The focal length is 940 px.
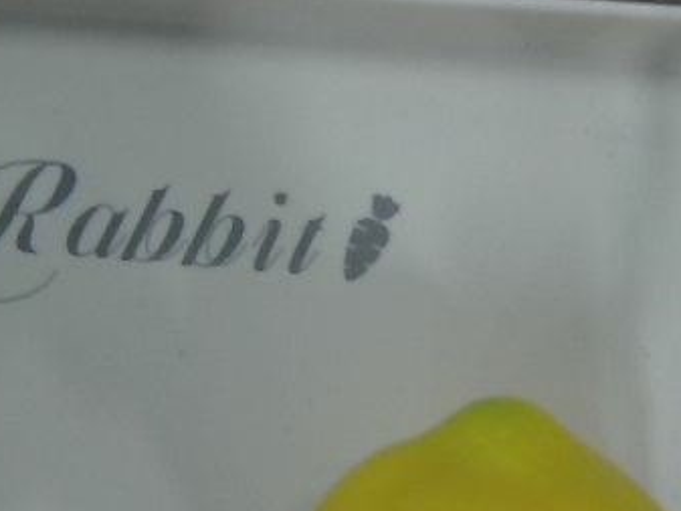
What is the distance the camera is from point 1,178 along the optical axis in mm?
183

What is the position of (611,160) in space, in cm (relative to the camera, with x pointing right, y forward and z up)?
(5.0, 17.1, 1.8)

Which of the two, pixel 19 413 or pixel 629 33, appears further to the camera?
pixel 19 413

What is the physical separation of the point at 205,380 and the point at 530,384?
0.061 meters

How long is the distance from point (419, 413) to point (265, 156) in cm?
5.6

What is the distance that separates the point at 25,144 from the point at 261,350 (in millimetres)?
59

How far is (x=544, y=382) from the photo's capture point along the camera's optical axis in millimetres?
175

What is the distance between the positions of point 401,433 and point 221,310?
0.134 feet

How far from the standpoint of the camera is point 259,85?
0.581 feet

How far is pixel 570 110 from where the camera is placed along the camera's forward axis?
172 millimetres

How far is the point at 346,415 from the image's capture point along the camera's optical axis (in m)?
0.179

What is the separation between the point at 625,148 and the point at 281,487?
90mm

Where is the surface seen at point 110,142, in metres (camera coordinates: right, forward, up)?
(-0.043, 0.180, 0.021)

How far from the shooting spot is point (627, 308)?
17.3 cm

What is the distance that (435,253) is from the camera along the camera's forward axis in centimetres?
17.5

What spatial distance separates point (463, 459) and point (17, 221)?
98mm

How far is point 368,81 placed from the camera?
0.574 feet

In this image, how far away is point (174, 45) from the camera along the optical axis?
0.583 feet

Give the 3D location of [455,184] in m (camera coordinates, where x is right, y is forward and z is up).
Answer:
(0.022, 0.174, 0.013)
